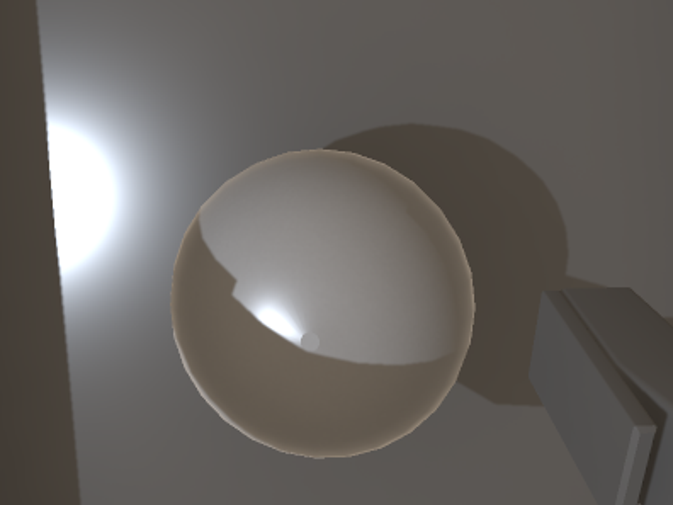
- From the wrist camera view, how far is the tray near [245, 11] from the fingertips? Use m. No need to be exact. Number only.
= 0.09
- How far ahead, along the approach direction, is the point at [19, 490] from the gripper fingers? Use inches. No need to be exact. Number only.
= 2
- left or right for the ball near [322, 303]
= right
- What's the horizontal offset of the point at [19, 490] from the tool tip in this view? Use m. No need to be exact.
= left: 0.05
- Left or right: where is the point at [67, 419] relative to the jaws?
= left
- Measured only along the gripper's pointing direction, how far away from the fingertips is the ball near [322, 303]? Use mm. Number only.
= 14
